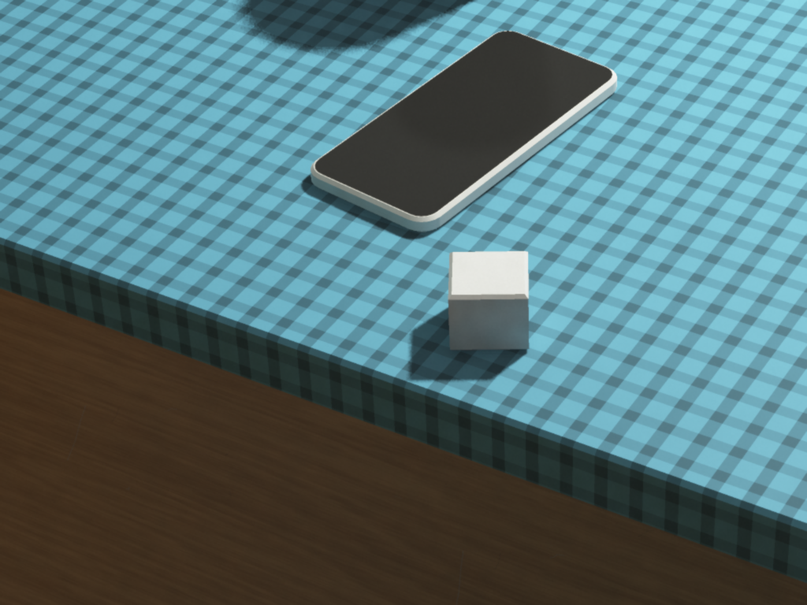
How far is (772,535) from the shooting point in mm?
917

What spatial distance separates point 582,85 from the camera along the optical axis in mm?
1127

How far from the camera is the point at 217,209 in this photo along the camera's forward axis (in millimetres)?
1076

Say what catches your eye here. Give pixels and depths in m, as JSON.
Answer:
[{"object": "block", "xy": [489, 300], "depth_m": 0.975}]

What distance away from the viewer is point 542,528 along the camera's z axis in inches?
74.19

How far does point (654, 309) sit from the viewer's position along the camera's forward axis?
39.73 inches

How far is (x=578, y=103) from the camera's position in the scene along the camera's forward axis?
1.115 metres

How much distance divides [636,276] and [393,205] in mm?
111

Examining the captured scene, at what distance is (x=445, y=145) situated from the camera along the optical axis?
1.093 meters

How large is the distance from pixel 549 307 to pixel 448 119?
13.5 centimetres

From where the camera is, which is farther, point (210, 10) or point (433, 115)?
point (210, 10)

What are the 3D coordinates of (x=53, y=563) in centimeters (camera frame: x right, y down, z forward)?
(-26.7, 19.9, 187.5)

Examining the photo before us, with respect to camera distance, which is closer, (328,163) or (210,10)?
(328,163)

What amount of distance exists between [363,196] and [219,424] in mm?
949

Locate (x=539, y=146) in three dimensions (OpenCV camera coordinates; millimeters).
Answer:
(61, -70, 1098)

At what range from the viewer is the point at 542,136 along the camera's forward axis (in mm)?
1098

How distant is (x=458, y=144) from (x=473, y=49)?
0.259 feet

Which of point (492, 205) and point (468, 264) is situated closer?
point (468, 264)
